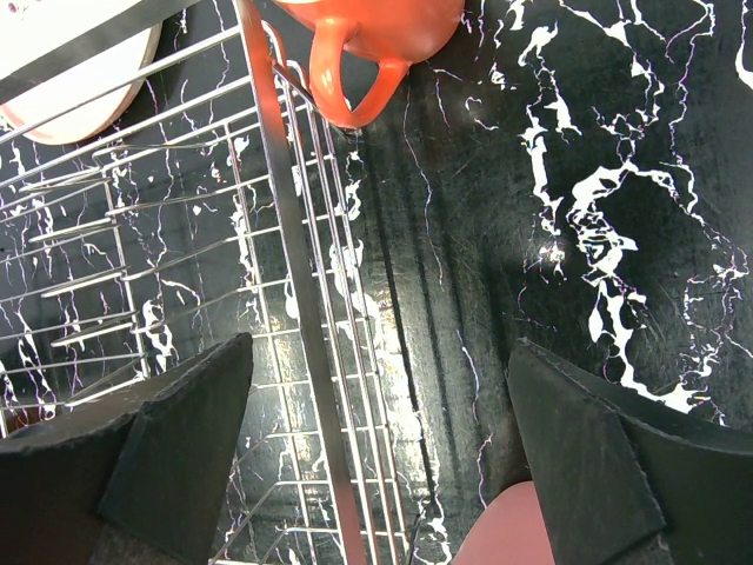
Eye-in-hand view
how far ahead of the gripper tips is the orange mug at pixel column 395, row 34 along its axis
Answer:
125 millimeters.
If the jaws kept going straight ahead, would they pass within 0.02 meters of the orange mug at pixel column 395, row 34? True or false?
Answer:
False.
